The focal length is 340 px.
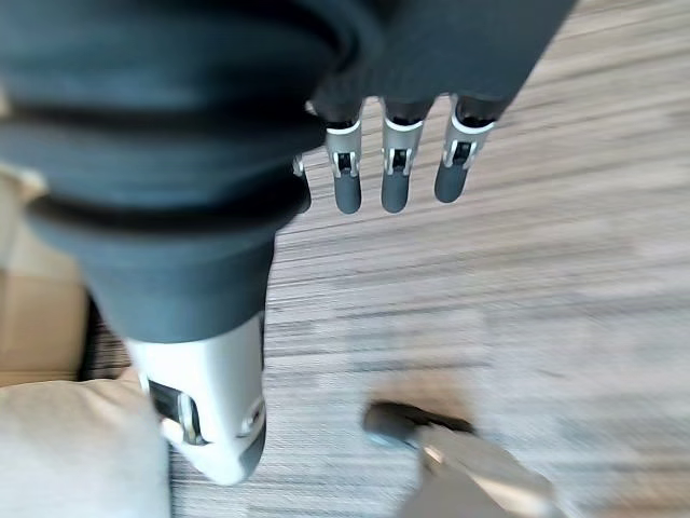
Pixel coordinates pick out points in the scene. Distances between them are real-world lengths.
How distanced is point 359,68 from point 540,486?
14.41 inches

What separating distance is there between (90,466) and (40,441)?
8.7 centimetres

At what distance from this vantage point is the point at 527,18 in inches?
2.51

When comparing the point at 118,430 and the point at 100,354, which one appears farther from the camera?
the point at 100,354

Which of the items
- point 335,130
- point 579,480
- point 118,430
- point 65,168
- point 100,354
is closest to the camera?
point 65,168

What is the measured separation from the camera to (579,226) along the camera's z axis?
551 mm

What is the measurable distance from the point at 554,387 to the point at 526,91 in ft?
1.680

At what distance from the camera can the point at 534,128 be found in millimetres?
599

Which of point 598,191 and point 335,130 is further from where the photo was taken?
point 598,191

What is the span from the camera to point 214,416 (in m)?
0.072

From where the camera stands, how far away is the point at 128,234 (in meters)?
0.046

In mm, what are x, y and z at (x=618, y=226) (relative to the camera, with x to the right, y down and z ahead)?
(448, -80, 535)

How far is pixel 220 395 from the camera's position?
6.8 centimetres

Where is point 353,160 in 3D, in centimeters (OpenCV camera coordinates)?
(1.0, -5.2, 15.2)

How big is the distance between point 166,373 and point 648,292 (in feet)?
2.210

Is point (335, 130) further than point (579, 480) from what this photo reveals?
No

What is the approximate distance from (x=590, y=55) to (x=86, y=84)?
82.1 centimetres

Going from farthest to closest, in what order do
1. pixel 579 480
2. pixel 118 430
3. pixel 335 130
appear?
pixel 118 430, pixel 579 480, pixel 335 130

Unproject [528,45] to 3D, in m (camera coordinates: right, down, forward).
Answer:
(0.041, -0.049, 0.072)

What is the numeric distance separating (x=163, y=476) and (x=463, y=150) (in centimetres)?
79.2

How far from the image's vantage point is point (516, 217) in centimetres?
58.1

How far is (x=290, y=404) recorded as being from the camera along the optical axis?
0.650m

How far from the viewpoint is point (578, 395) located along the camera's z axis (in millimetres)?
516
